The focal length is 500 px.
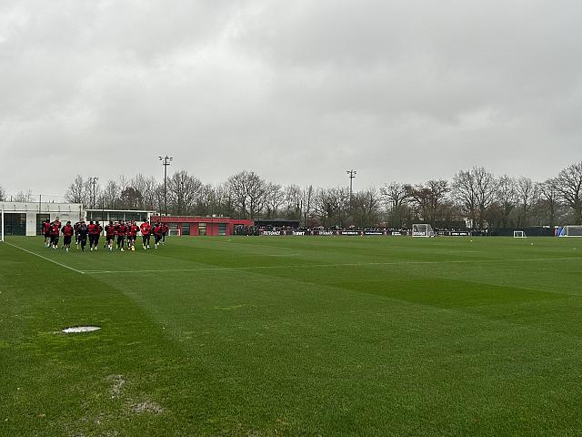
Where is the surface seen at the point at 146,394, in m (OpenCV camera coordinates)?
(-1.46, 1.78, 5.04)

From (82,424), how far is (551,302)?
10563 millimetres

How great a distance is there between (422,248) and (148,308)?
97.6 ft

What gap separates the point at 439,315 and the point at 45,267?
1558 cm

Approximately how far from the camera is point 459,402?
4.90 meters

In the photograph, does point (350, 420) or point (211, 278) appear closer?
point (350, 420)

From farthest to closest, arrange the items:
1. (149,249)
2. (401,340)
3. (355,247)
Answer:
(355,247) → (149,249) → (401,340)

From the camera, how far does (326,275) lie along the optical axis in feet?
57.4

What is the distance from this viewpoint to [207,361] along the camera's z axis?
621 cm

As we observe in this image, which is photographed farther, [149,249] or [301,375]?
[149,249]

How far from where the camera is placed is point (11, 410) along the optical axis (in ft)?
15.1

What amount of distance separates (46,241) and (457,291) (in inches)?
1173

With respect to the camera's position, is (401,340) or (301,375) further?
(401,340)

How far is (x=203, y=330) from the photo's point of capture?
8148mm

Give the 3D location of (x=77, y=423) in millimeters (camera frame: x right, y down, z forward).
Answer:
(-1854, 1783, 4336)

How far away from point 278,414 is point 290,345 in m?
2.56

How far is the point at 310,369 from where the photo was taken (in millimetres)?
5961

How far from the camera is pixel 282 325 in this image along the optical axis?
8.60 meters

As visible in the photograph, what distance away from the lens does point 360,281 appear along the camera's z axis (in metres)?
15.6

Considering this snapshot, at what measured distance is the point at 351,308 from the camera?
10.5 meters

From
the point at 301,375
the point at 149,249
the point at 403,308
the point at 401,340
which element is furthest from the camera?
the point at 149,249

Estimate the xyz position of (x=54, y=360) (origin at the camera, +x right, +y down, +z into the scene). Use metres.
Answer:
(-2.93, 1.76, 6.17)

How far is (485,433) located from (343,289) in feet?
31.2
